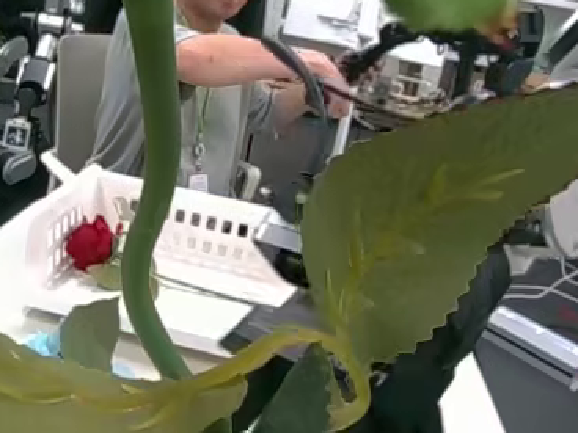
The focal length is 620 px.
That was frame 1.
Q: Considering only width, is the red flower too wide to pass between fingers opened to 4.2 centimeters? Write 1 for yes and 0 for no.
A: 1
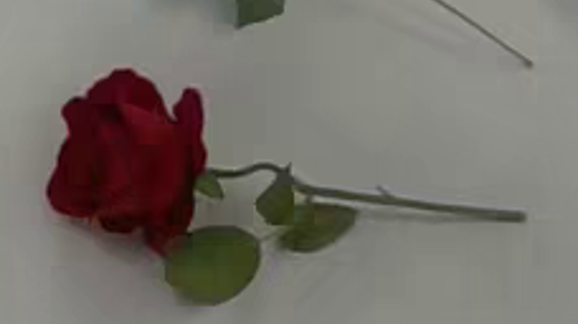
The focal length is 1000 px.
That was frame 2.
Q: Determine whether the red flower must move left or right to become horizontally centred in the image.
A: right
